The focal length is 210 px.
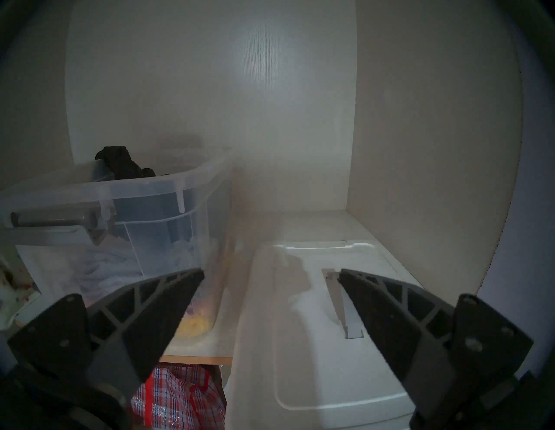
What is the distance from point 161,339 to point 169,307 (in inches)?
0.49

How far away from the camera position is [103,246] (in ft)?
0.558

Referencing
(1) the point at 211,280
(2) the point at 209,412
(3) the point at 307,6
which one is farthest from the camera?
(2) the point at 209,412

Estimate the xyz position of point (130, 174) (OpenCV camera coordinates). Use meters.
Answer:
(-0.280, -0.074, 0.386)

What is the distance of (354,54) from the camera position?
22.43 inches

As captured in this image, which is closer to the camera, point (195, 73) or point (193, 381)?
point (195, 73)

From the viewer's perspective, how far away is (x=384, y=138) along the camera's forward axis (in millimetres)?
482

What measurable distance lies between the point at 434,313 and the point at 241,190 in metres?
0.670

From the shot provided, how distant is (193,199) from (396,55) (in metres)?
0.511

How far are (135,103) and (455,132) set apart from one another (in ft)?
2.610

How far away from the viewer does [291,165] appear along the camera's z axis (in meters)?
0.683

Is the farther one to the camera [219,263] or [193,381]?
[193,381]

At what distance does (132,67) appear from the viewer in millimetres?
541

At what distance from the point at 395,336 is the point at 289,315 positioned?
0.831 ft

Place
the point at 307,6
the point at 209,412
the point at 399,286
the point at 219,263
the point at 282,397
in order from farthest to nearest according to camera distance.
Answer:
the point at 209,412 > the point at 307,6 > the point at 219,263 > the point at 282,397 > the point at 399,286

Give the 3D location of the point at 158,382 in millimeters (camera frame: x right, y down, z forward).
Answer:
(-479, 704, 732)

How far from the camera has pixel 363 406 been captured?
0.173m

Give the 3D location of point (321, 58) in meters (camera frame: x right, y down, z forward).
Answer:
(0.138, -0.452, 0.572)

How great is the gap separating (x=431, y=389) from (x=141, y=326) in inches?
3.64

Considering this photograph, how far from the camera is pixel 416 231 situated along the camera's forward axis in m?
0.386

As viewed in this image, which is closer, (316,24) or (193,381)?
(316,24)

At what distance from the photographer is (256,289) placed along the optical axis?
346 mm

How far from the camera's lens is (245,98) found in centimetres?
60.3
